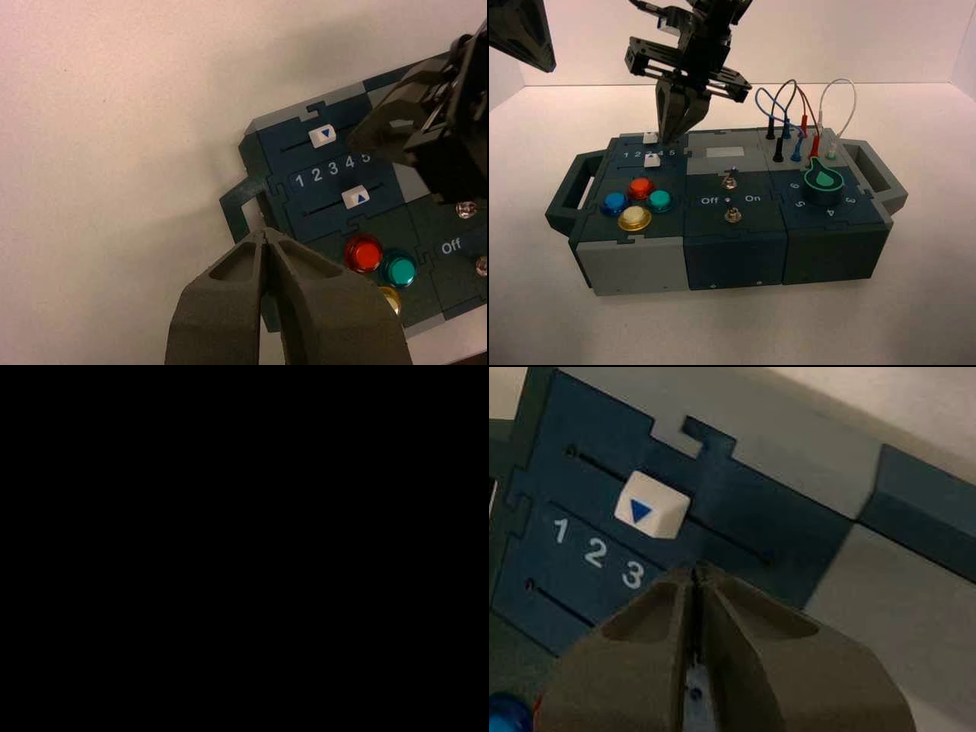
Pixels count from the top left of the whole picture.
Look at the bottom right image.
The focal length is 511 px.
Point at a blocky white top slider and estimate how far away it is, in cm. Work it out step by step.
Location: (652, 506)
Edge pixels: (620, 491), (682, 523)
Apparent size = sqrt((682 - 620)^2 + (523 - 491)^2) = 70 px
Actual size: about 2.0 cm
Depth = focal length * actual size / apparent size = 511 * 2.0 / 70 = 14.6 cm
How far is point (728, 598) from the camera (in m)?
0.11
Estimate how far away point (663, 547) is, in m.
0.16
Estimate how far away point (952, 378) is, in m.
0.19
